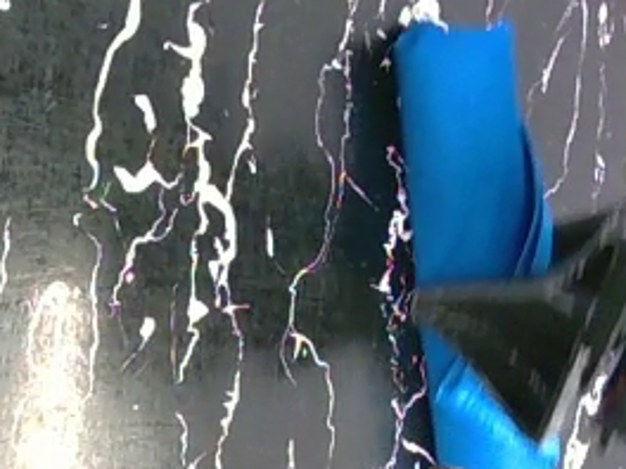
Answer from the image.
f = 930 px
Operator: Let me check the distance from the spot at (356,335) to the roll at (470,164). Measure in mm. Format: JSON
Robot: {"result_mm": 77}
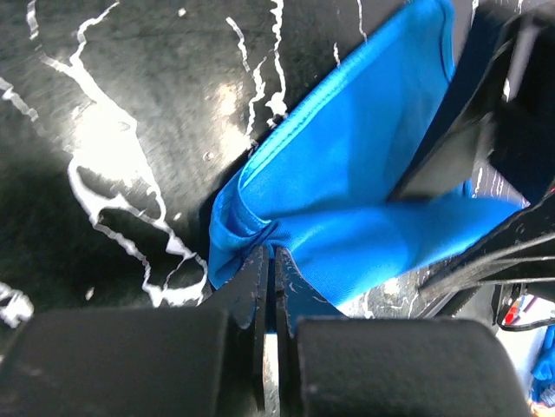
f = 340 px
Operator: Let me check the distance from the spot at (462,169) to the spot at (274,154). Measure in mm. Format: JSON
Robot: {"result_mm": 121}
